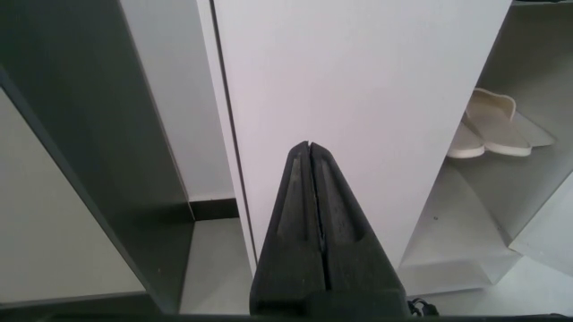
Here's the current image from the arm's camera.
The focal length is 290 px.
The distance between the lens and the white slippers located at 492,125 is 44.0 cm.
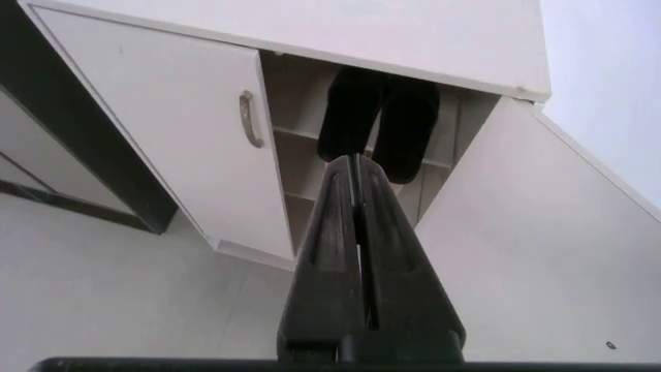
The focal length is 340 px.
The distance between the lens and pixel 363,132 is 54.9 cm.
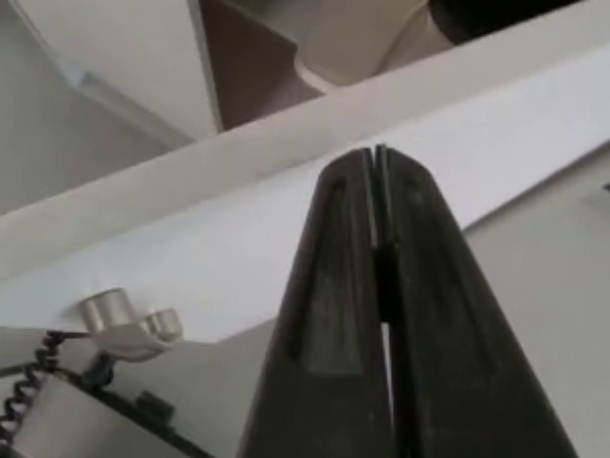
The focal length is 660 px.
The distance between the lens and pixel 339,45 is 55.3 cm.
